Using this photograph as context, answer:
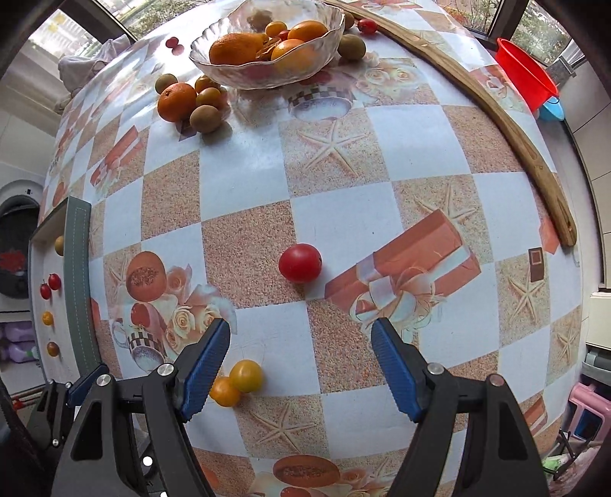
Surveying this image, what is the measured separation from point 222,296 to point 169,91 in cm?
18.0

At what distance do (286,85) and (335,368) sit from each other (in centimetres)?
21.4

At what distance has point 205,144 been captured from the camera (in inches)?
6.36

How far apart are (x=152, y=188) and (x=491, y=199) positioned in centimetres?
26.9

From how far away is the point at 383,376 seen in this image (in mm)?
129

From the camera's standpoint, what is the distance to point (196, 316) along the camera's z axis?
15.2 cm

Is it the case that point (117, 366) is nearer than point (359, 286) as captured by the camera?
No

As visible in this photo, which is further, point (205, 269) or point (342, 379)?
point (205, 269)

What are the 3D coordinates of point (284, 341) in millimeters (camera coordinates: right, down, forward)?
(-9, 50, 141)

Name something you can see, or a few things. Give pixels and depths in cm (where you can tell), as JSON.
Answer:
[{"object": "curved wooden strip", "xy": [508, 129]}, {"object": "red tomato", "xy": [300, 263], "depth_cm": 12.4}, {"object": "red basin", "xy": [525, 77]}]

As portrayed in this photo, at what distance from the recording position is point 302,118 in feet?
0.49

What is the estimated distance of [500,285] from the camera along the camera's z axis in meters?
0.12

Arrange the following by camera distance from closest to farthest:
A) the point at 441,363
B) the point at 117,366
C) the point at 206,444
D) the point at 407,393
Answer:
the point at 407,393
the point at 441,363
the point at 206,444
the point at 117,366

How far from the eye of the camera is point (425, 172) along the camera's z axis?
0.434 feet

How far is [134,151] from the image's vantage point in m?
0.18

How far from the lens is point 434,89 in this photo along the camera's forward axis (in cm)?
13.2

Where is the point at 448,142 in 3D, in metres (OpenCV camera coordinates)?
(0.109, -0.086, 0.129)

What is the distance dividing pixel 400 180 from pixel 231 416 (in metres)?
0.20
